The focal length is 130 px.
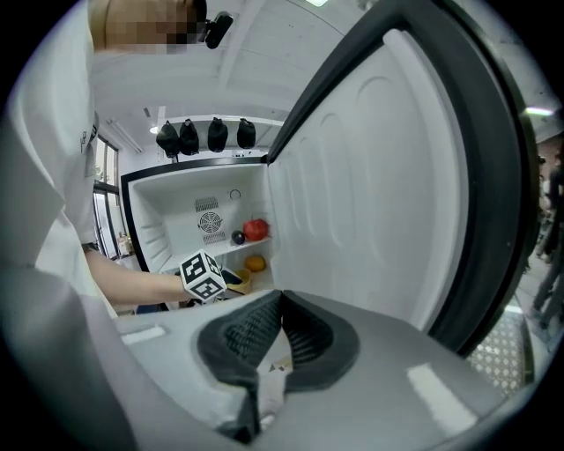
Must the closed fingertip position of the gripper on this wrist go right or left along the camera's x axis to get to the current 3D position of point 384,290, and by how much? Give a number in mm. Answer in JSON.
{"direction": "right", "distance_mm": 96}

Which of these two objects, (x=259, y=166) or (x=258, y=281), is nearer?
(x=259, y=166)

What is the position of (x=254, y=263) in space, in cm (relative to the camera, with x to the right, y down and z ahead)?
(-12.1, 16.8, 55.1)

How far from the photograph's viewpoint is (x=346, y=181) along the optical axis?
12.0cm

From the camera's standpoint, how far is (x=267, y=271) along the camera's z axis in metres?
0.557

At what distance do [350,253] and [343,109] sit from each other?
0.144 metres

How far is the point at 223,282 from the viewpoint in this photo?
0.860ft

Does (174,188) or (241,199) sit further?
(241,199)

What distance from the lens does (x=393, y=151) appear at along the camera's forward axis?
67 mm

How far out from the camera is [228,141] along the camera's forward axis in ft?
3.439

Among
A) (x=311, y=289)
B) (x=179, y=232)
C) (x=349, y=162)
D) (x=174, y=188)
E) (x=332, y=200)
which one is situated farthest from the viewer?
(x=179, y=232)

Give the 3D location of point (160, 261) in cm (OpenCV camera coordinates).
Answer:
(-36.3, 10.9, 30.8)

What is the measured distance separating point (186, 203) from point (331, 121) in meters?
0.534

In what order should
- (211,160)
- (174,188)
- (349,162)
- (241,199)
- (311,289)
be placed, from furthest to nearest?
(241,199) → (174,188) → (211,160) → (311,289) → (349,162)

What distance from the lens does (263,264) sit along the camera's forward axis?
0.559 meters

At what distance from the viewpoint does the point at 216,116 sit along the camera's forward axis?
81.1cm

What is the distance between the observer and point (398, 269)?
0.079 meters

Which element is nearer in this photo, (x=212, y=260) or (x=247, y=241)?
(x=212, y=260)

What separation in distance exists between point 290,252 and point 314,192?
202 mm

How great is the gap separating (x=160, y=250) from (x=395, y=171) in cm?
54.4

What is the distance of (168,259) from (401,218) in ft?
1.892

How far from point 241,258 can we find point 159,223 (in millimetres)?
355

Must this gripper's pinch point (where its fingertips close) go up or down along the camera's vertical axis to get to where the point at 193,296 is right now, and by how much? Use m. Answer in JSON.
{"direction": "down", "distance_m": 0.099}

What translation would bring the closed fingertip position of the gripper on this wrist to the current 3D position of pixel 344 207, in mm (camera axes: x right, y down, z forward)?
(72, -71, 26)

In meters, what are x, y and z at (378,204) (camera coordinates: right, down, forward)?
(0.075, -0.016, 0.091)

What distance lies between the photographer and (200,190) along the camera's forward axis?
46.1 cm

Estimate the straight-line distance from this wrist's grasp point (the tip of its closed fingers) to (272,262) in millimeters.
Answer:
261
